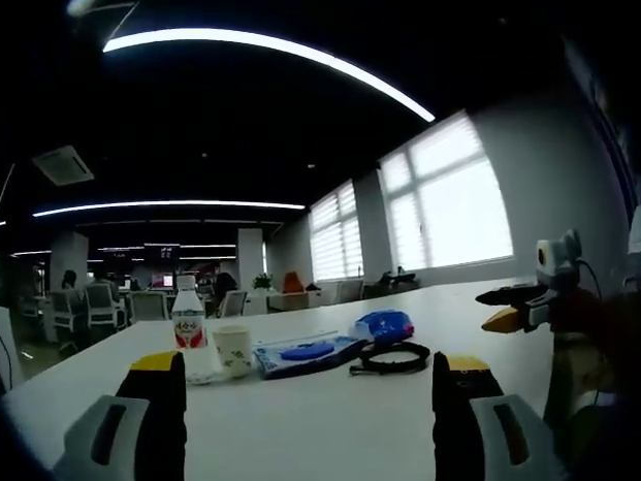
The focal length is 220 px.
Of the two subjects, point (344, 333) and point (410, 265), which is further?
point (410, 265)

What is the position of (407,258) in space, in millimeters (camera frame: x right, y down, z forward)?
(1181, 235, 2809)

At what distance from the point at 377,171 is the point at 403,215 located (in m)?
0.87

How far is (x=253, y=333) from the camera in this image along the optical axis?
650 mm

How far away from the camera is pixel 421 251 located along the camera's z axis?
260.5 cm

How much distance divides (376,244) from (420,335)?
287.2cm

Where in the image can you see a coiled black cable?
[392, 357]

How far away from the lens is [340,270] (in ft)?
13.38

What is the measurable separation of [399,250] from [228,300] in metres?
2.30

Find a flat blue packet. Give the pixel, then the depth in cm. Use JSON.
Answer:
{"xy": [302, 353], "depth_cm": 37.8}

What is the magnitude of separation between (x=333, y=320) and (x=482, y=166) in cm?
234.7

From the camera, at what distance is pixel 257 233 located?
5.03 metres

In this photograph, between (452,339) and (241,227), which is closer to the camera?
(452,339)

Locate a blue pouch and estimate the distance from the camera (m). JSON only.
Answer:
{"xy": [382, 325], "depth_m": 0.464}

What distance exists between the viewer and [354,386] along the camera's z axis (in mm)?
260

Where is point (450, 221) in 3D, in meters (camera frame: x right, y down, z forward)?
(1.537, -0.246, 2.254)

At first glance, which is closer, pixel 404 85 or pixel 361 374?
pixel 361 374

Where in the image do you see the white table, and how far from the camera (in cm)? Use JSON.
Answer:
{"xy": [328, 436], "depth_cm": 15.0}

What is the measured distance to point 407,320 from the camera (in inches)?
19.00

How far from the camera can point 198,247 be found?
4513 mm

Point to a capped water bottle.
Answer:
(188, 327)

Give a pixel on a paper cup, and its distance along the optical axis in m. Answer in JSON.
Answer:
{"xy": [233, 351], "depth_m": 0.309}

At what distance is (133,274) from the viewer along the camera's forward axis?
2.66 metres
